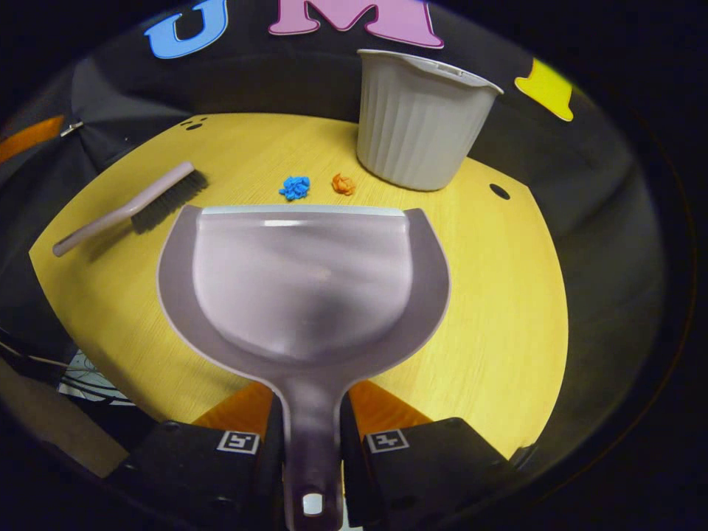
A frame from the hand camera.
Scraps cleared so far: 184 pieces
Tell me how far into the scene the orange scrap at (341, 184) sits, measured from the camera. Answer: approximately 339 millimetres
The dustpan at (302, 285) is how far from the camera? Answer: approximately 175 millimetres
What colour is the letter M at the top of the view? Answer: Pink
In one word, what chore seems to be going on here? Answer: Sweeping
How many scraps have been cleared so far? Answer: 184 pieces
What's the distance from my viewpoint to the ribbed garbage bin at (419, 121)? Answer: approximately 255 millimetres
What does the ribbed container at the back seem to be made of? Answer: Plastic
